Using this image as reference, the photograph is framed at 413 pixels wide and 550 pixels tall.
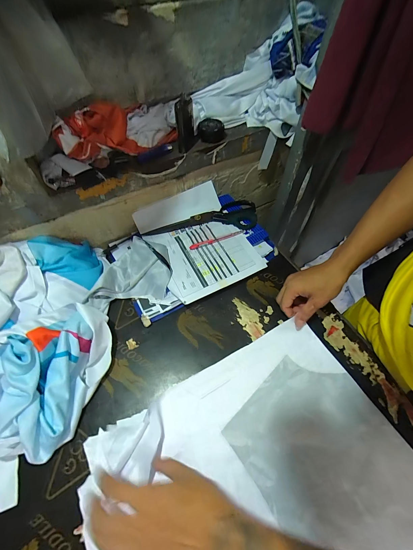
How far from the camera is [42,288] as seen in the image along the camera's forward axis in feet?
1.442

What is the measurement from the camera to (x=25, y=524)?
33.8 centimetres

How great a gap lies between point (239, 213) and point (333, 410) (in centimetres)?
44.8

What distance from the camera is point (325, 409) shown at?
1.322 ft

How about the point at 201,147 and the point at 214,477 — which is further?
the point at 201,147

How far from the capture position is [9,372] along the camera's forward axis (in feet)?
1.182

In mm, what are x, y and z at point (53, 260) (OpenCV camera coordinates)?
(-299, -28, 476)

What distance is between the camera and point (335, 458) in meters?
0.369

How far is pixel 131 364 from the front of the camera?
0.455m

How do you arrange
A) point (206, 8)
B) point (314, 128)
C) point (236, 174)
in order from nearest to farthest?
point (206, 8) → point (314, 128) → point (236, 174)

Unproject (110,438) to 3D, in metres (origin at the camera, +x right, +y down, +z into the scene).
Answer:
(-0.148, 0.254, 0.377)

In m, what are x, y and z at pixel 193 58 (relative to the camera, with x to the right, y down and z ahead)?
(-0.024, -0.418, 0.471)

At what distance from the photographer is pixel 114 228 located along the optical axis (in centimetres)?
58.8

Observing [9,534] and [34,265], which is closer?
[9,534]

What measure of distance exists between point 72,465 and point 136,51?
26.83 inches

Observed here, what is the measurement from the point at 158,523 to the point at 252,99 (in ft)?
2.471

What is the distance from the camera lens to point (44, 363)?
0.381 m

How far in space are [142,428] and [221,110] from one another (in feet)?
2.145

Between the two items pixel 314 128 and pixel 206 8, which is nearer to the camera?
pixel 206 8

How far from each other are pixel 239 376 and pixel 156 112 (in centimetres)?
55.6

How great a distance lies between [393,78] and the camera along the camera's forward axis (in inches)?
15.32

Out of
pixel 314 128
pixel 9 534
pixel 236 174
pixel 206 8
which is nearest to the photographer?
pixel 9 534

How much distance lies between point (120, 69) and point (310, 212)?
651 millimetres
